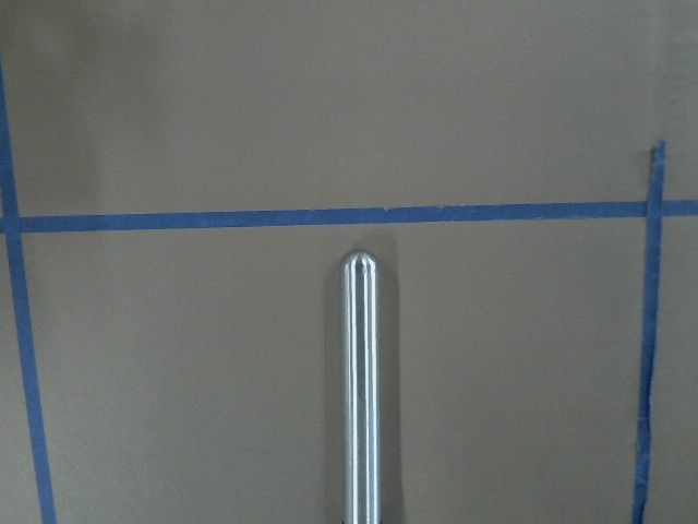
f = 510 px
Operator: How far is the spot at (x=261, y=431) away from the spot at (x=660, y=322)?
[A] 12.3 centimetres [B] 26.8 centimetres
Robot: [B]
Operator: what is distance of the spot at (x=476, y=239) to the camera
[A] 16.4 centimetres [B] 31.6 centimetres
Robot: [B]
Operator: The spot at (x=267, y=491) closer than 15 centimetres to the lens?
[A] No [B] Yes
Robot: [A]
Operator: distance camera the spot at (x=457, y=87)
[A] 30.3 centimetres [B] 20.6 centimetres [C] 44.5 centimetres
Robot: [A]
Operator: How far do you reckon the spot at (x=476, y=239) is from the spot at (x=204, y=503)?
[A] 11.5 centimetres [B] 25.2 centimetres
Robot: [B]
Operator: the depth at the spot at (x=660, y=322)?
[A] 32.4 centimetres [B] 135.2 centimetres [C] 276.4 centimetres [D] 66.2 centimetres
Robot: [A]
Operator: How far is the spot at (x=472, y=317) to the spot at (x=267, y=491)?
[A] 35.5 centimetres [B] 18.0 centimetres
Robot: [B]
